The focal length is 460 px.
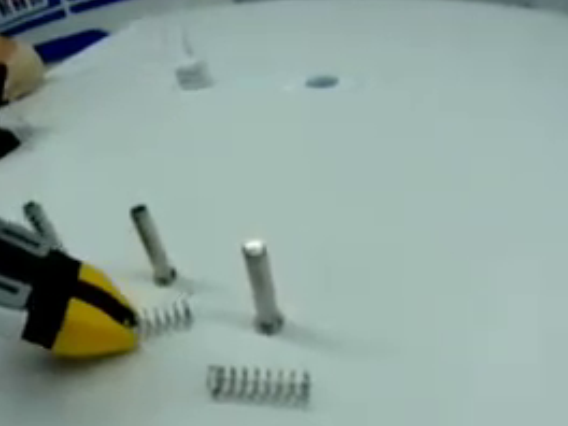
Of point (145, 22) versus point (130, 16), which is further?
point (130, 16)

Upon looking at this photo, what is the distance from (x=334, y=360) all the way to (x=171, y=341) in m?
0.095

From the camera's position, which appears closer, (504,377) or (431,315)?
(504,377)

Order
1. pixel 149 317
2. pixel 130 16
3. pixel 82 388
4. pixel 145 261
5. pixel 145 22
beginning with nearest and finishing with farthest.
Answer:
1. pixel 82 388
2. pixel 149 317
3. pixel 145 261
4. pixel 145 22
5. pixel 130 16

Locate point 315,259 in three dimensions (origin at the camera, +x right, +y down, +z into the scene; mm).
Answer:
(20, 29, 291)

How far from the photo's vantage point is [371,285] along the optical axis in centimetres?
26.7

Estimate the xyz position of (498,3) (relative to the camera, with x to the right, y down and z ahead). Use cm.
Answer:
(51.2, -48.1, 87.4)

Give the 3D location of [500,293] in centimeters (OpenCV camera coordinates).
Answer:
(13.3, 4.2, 24.9)

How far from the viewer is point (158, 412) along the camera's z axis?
0.210 m

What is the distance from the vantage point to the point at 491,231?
293mm

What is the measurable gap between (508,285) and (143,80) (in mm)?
599

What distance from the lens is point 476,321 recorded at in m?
0.236

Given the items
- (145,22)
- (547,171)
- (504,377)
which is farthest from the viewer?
(145,22)

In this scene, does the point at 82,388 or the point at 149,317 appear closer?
the point at 82,388

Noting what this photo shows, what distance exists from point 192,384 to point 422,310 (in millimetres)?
135

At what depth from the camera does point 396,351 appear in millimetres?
227

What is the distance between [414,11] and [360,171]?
606mm

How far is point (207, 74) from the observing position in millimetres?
579

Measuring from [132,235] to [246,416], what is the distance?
0.613 feet

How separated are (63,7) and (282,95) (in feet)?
9.081

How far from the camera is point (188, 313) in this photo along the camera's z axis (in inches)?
10.38

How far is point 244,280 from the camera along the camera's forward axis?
0.930 ft

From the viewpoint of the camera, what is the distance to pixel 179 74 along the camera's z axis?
1.831ft
